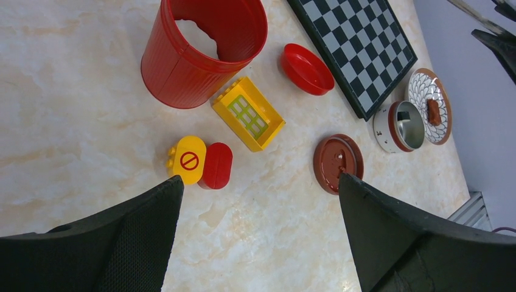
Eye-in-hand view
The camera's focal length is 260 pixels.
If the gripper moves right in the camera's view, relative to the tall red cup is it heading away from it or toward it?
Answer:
away from it
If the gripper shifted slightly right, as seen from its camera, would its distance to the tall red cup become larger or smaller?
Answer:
larger
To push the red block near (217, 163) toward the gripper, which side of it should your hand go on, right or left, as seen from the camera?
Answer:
left
